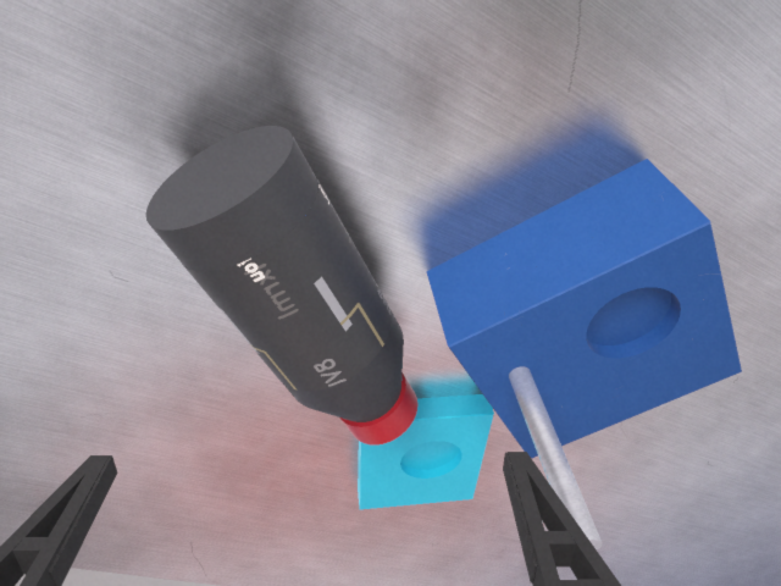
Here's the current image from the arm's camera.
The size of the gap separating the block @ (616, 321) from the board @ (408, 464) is 0.8 cm.
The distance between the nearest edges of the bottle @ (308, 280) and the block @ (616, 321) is 1.5 cm.
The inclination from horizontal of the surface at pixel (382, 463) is 0 degrees.
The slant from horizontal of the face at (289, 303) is 10 degrees.
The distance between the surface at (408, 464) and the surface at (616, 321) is 13.4 cm.
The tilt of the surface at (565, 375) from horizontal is 0 degrees.
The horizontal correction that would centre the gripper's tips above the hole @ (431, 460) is 11.9 cm.
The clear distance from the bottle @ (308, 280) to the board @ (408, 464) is 1.7 cm.
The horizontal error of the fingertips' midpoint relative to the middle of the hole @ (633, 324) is 10.9 cm.
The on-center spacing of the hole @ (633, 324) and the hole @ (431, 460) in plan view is 12.3 cm.
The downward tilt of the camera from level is 50 degrees.
